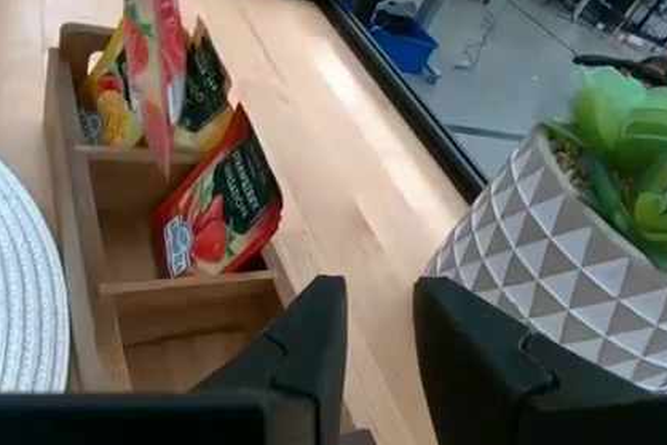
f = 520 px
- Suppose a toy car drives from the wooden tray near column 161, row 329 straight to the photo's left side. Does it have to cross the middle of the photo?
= no
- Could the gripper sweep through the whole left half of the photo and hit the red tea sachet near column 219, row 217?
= yes
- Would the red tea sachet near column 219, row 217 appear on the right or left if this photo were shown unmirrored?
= left
